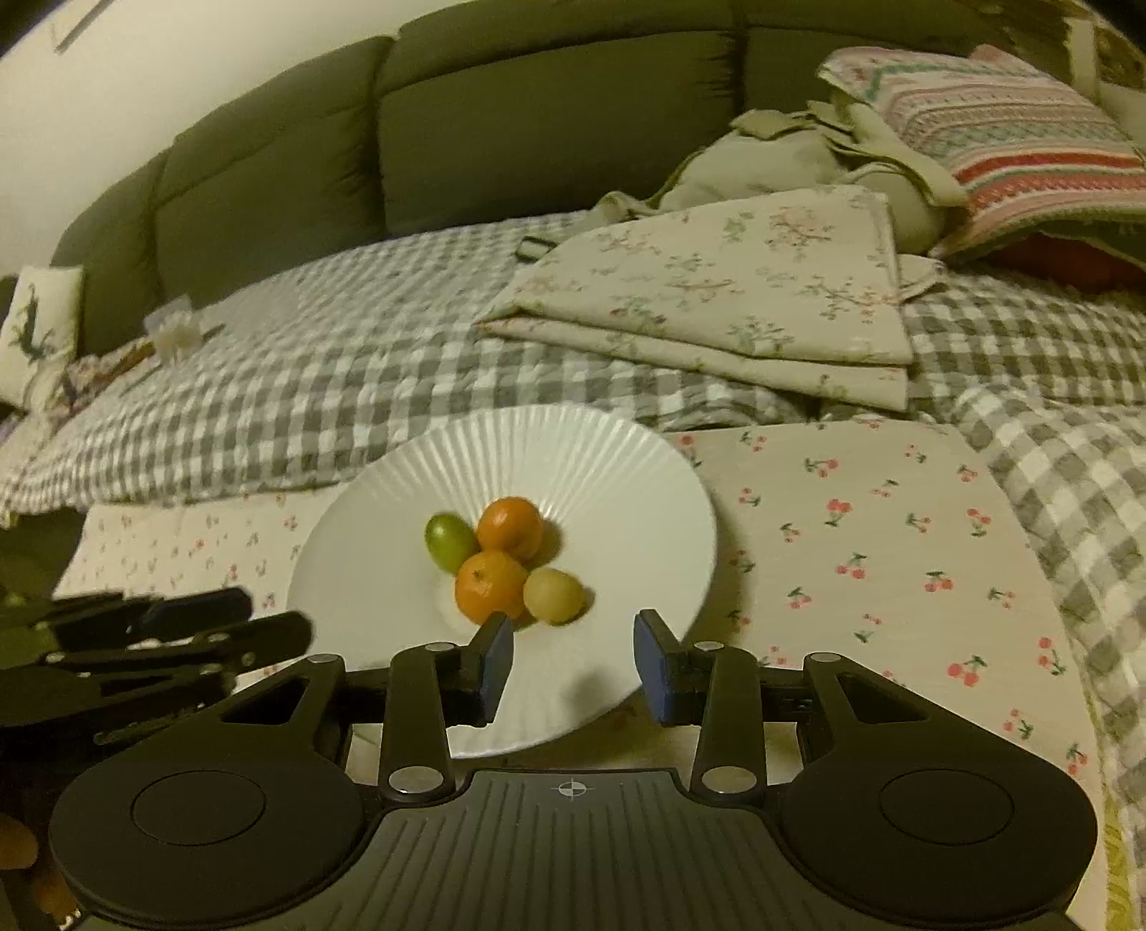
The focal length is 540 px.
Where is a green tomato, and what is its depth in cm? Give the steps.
Pixel: (451, 541)
Edges: (432, 557), (466, 523)
Apparent size = sqrt((466 - 432)^2 + (557 - 523)^2) = 48 px
Physical size ≈ 2.5 cm
Distance from the camera = focal length * physical size / apparent size = 540 * 2.5 / 48 = 28.1 cm
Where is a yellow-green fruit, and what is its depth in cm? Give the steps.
Pixel: (555, 596)
Edges: (524, 587), (582, 606)
Apparent size = sqrt((582 - 524)^2 + (606 - 587)^2) = 61 px
Physical size ≈ 2.8 cm
Distance from the camera = focal length * physical size / apparent size = 540 * 2.8 / 61 = 24.8 cm
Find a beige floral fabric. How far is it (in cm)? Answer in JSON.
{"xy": [778, 288], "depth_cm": 36.2}
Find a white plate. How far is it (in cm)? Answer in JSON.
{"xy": [630, 508], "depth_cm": 26.7}
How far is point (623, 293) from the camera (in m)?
0.352
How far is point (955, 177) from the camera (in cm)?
30.3
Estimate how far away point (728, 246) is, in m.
0.404
